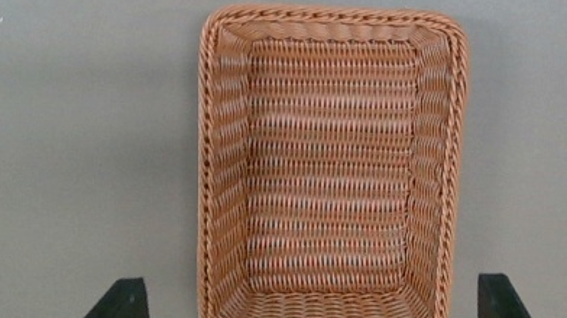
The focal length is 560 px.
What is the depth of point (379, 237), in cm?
58.7
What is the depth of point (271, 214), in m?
0.582
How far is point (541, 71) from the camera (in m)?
0.564
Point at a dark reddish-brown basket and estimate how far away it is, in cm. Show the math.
Pixel: (334, 182)
Endpoints: (200, 177), (456, 185)
Size in the image = √((456 − 200)² + (185 − 177)²) = 256 px
Physical size ≈ 24.3 cm
Depth = focal length × physical size / size in the image = 560 × 24.3 / 256 = 53.2 cm
